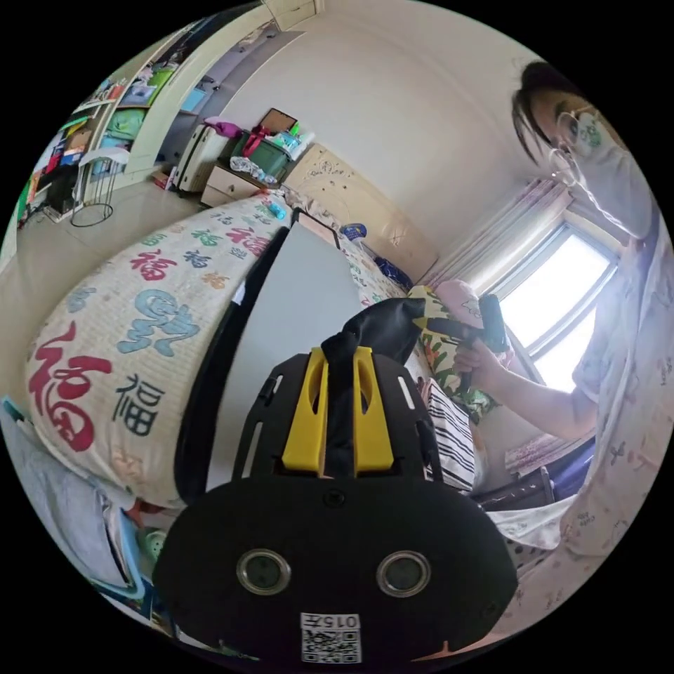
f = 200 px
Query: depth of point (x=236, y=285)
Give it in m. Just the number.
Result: 0.58
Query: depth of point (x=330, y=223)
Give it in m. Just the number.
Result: 2.01
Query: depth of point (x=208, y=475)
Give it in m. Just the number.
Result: 0.25
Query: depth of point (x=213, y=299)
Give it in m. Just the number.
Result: 0.49
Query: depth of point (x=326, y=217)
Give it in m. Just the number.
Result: 1.98
